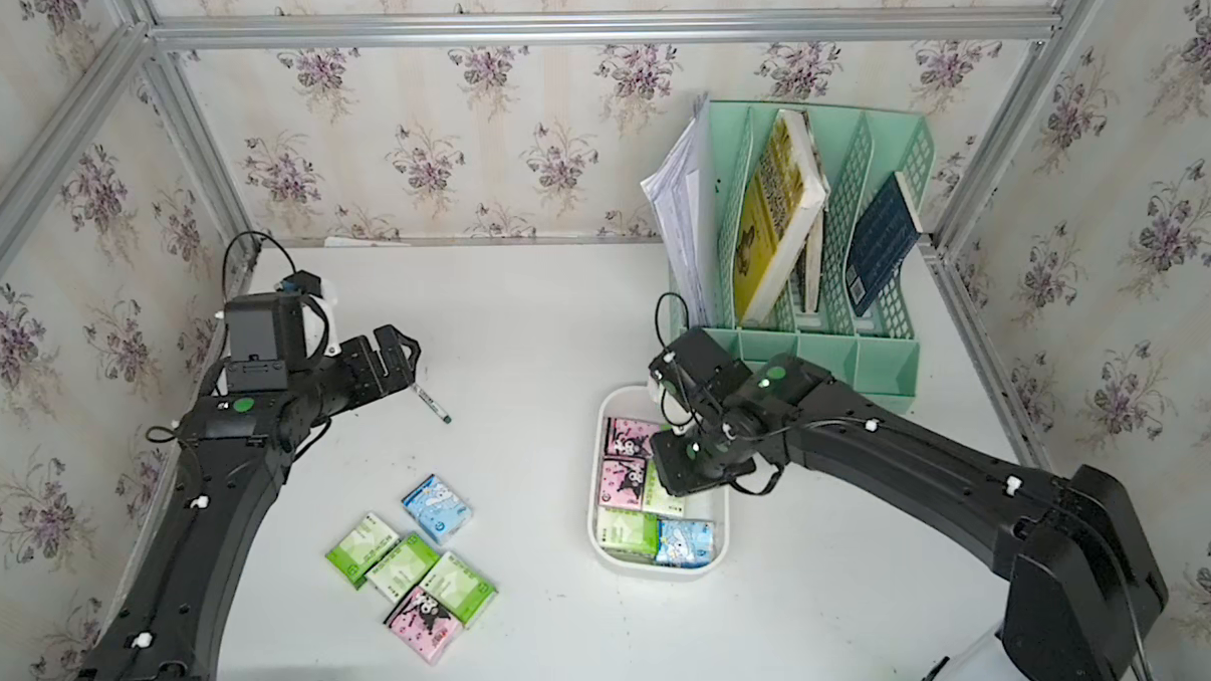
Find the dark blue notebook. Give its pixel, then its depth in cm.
(875, 254), 108.7 cm
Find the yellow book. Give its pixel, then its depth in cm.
(764, 263), 101.0 cm
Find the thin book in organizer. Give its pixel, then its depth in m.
(813, 264), 1.055 m
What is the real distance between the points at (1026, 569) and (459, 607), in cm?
58.9
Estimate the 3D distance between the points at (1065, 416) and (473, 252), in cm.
91.7
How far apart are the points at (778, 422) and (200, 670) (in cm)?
42.2
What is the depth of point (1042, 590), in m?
0.430
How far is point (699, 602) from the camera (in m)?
0.855
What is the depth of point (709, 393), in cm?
65.3
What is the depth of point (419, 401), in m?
1.030
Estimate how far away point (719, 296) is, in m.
1.141
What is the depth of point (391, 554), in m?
0.866
